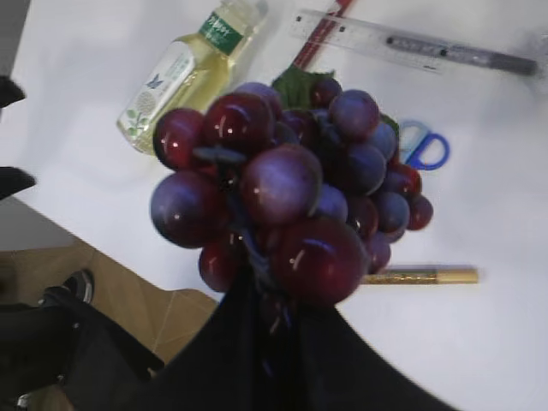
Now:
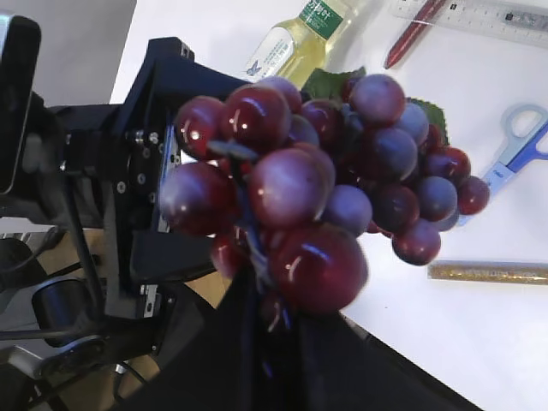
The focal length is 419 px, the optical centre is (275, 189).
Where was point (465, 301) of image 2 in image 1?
[364, 304]
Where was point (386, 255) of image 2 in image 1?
hidden
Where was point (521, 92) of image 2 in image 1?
[403, 108]
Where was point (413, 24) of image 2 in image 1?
[308, 44]
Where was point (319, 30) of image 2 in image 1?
[220, 46]
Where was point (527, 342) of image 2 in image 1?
[419, 339]
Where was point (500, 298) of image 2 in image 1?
[393, 299]
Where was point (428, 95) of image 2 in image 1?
hidden
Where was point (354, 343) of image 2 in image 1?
on the gripper
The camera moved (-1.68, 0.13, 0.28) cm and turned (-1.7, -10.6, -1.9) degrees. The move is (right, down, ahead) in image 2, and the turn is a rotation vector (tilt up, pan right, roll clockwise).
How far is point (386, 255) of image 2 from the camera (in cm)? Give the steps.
Match in image 1: hidden, so can't triangulate
Estimated depth ≈ 43.6 cm
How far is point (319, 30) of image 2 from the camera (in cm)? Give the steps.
Match in image 1: (220, 46)
Lens distortion: small
Without the rotation = (220, 46) rotated by (1.7, 10.6, 1.9) degrees = (303, 32)
Disparity in x = 303 - 319 = -16 px
Pixels from centre = 303 - 275 = 28 px
Depth = (focal length · move right - pixels from centre · move ahead) / disparity = (419 · (-1.68) - 28 · 0.28) / (-16) = (-703.92 - 7.84) / (-16) = -711.76 / (-16) = 44.5 cm
